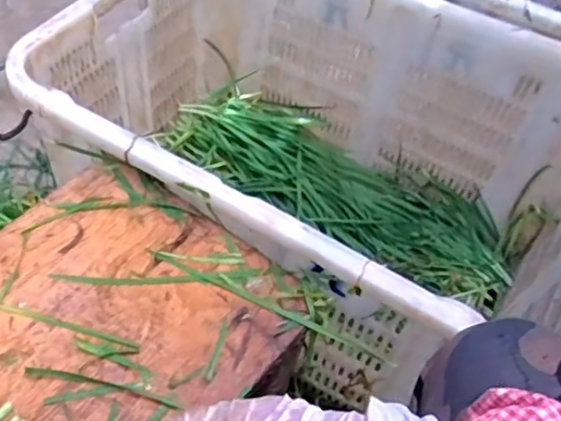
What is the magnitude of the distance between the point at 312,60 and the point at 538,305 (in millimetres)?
483

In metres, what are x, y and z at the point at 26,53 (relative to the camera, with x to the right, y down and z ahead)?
(-0.287, -0.178, 0.694)

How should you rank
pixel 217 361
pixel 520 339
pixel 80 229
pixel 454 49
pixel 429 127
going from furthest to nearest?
pixel 429 127 → pixel 454 49 → pixel 80 229 → pixel 217 361 → pixel 520 339

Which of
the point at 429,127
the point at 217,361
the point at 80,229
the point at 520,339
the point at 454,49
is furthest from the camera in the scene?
the point at 429,127

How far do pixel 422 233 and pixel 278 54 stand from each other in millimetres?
351

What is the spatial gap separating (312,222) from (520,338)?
0.502m

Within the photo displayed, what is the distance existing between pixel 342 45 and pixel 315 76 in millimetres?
71

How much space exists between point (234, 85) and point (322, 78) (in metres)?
0.149

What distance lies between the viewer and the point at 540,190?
2.932 feet

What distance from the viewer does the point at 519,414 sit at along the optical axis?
0.333 m

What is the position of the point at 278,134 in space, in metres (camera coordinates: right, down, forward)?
(-0.006, -0.116, 0.987)

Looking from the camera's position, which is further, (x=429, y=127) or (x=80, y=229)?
(x=429, y=127)

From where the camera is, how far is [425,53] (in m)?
0.885

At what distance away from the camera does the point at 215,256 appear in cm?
61.0

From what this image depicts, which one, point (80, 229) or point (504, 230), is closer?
point (80, 229)

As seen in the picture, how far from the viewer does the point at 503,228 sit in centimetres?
97.0

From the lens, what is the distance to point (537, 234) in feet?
3.064

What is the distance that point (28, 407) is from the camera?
19.29 inches

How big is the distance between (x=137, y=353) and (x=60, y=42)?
0.411m

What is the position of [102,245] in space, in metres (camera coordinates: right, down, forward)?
(-0.175, 0.034, 0.601)

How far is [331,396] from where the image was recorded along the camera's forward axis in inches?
30.61

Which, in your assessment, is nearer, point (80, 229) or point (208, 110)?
point (80, 229)

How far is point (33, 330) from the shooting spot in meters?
0.533
